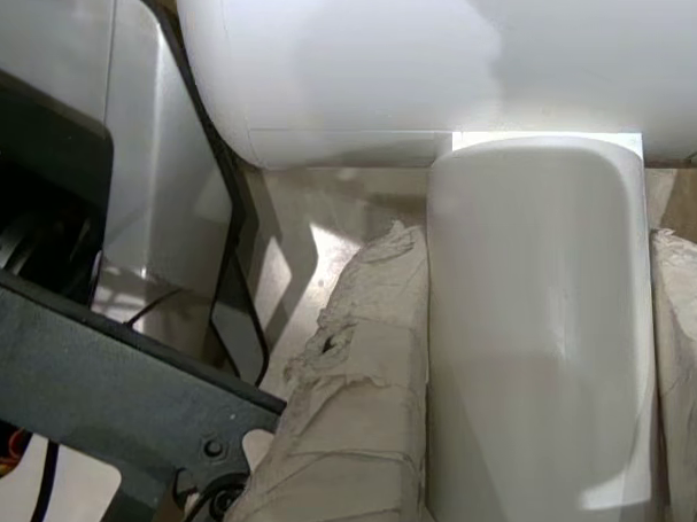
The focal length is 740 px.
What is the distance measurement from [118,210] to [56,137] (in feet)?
0.213

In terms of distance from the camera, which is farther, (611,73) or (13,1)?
(13,1)

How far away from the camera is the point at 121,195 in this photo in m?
0.572

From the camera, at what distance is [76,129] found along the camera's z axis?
56.7 centimetres

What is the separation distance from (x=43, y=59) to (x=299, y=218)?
247 mm

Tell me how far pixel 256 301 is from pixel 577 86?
0.570 meters

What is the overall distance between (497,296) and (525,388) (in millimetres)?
14

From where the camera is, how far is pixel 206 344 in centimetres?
62.6

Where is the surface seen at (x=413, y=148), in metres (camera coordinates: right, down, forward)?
(0.011, -0.018, 0.119)

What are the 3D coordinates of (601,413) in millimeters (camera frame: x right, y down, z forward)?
(36, 22, 103)

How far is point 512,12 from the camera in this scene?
0.099 meters

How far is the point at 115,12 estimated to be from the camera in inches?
21.64

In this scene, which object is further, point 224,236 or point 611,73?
point 224,236

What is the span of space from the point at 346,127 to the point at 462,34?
23mm

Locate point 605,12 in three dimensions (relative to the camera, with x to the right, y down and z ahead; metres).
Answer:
(0.034, -0.034, 0.097)

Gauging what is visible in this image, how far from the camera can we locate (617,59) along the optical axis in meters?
0.101

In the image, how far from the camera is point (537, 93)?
0.106 m

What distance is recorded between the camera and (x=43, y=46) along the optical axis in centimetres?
55.8

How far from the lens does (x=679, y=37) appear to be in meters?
0.098

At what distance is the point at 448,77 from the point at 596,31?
0.071 ft
